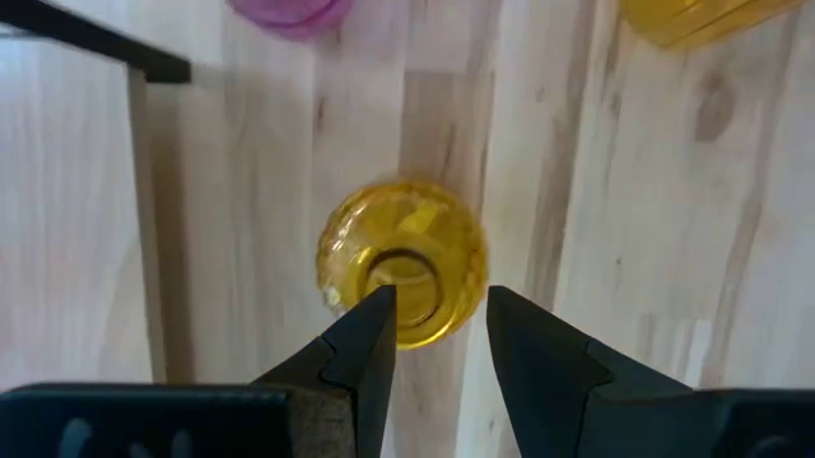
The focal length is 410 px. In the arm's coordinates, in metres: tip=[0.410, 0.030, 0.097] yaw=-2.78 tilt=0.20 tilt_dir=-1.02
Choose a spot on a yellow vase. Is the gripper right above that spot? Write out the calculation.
Yellow vase: pixel (400, 239)
Where the gripper would land: (446, 291)
Offset right in the image: about -0.013 m
Offset up in the image: about 0.016 m
Image right, in the arm's axes = (cos(yaw), sin(yaw)) = (cos(-2.78), sin(-2.78)) = (-0.935, -0.354)
Image up, in the arm's axes = (-sin(yaw), cos(yaw)) = (0.354, -0.935)
Move = offset right * image right + offset up * image up = -0.013 * (-0.935, -0.354) + 0.016 * (0.354, -0.935) = (0.018, -0.010) m
New position = tip + move = (0.410, 0.030) + (0.018, -0.010) = (0.428, 0.020) m
Distance to move = sqrt(0.018^2 + (-0.010)^2) = 0.021 m
Lined up (within 0.02 m)? 0.021 >= 0.02, so no
